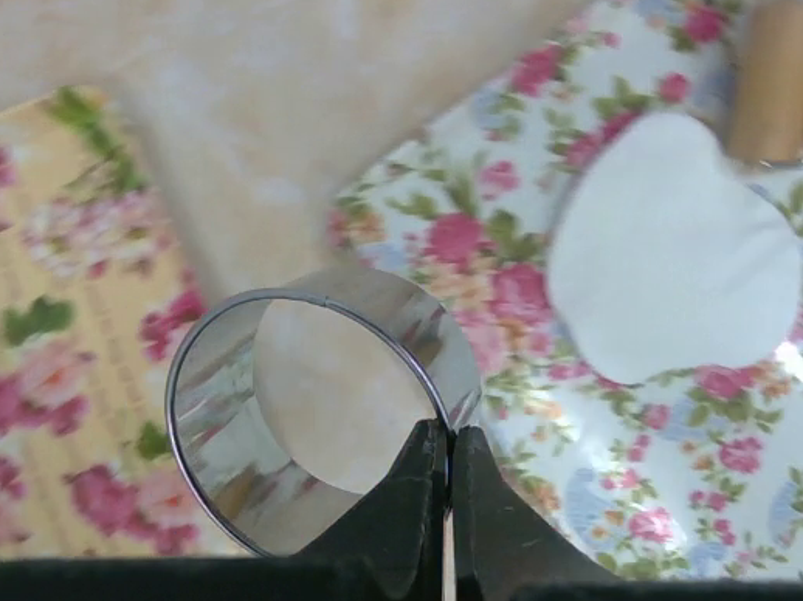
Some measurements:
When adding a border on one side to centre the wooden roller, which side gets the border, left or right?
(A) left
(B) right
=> B
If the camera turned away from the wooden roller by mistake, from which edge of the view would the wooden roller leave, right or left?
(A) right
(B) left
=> A
